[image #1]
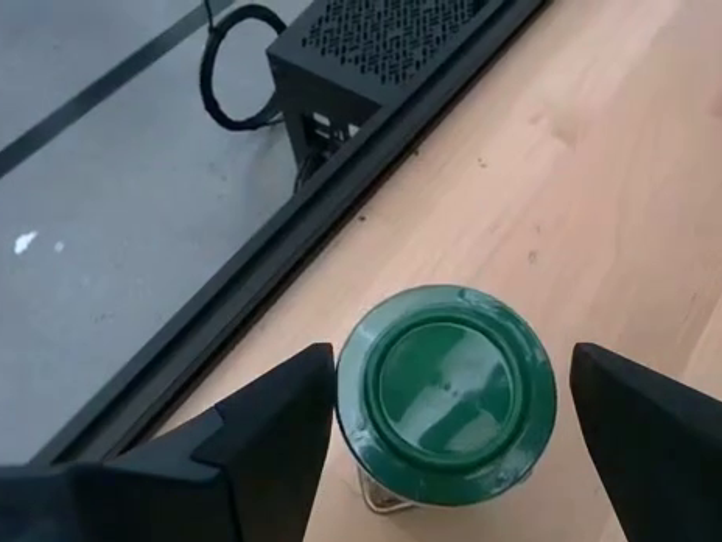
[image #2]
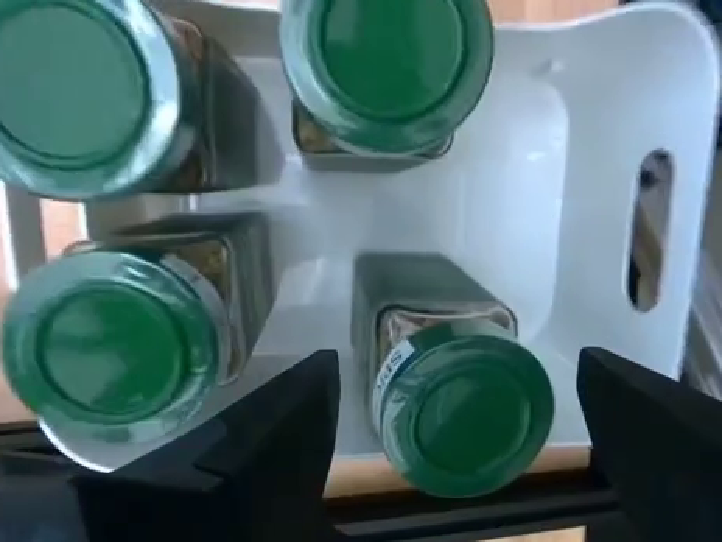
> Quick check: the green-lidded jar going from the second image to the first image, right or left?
Right.
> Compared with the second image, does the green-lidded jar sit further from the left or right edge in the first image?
Left.
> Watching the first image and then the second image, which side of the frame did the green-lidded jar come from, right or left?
Right.
